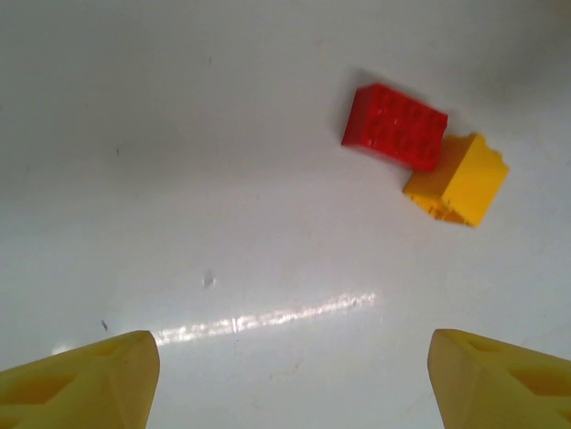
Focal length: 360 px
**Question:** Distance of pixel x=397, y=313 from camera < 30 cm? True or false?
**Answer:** True

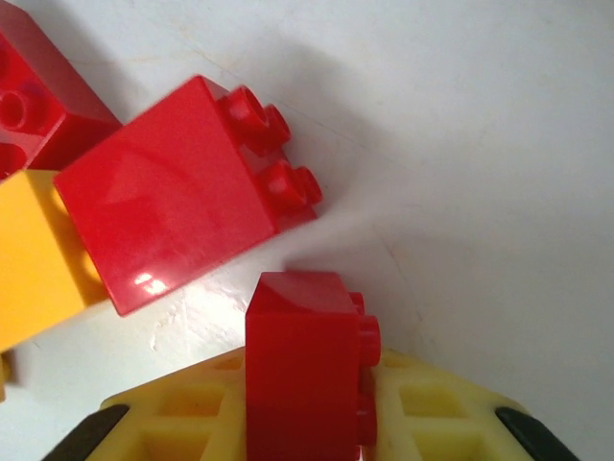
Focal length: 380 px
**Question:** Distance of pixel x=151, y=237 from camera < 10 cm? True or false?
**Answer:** True

